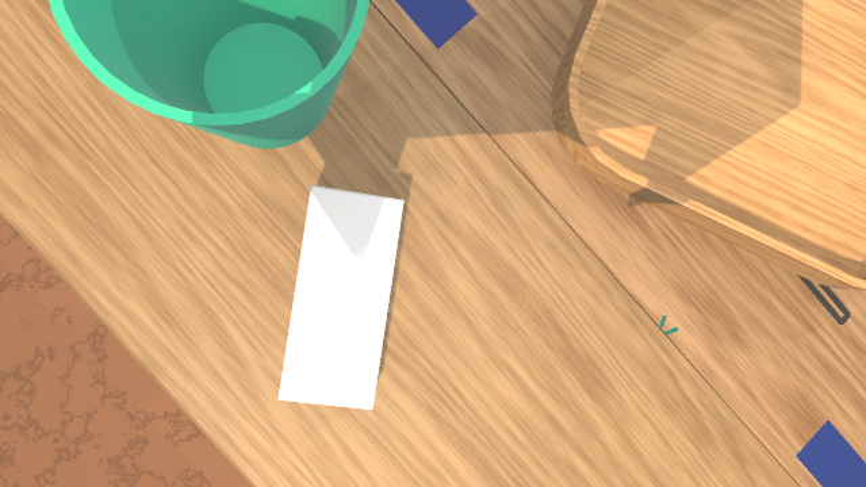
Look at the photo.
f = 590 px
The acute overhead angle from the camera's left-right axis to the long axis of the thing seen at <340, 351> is 82°.
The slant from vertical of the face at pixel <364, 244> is 90°.
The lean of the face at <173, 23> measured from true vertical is 7°.
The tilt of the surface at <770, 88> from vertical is 90°.
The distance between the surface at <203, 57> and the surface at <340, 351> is 13cm.
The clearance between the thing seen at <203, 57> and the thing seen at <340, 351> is 2cm.
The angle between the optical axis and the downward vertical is 9°.
